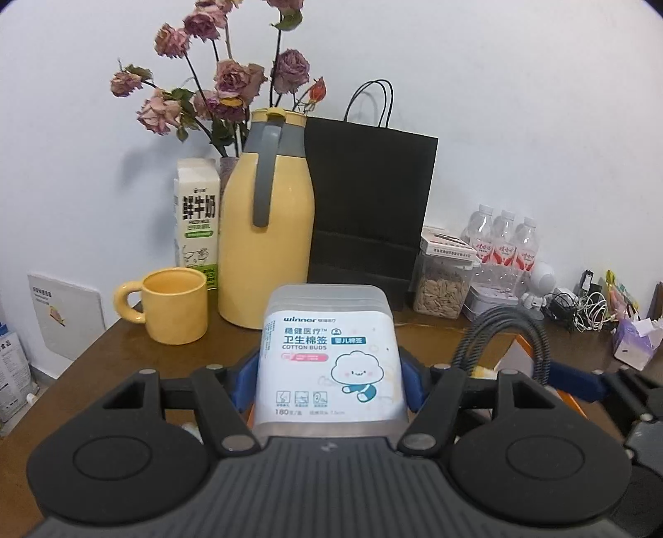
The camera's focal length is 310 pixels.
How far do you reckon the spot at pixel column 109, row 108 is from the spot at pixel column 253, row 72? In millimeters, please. 508 millimeters
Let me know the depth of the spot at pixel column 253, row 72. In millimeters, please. 377 millimeters
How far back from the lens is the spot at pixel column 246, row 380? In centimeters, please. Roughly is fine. 11 centimeters
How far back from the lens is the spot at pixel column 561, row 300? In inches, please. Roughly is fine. 25 inches
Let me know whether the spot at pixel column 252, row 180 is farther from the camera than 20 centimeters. yes
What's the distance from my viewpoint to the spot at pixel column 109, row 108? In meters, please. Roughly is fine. 0.56 meters
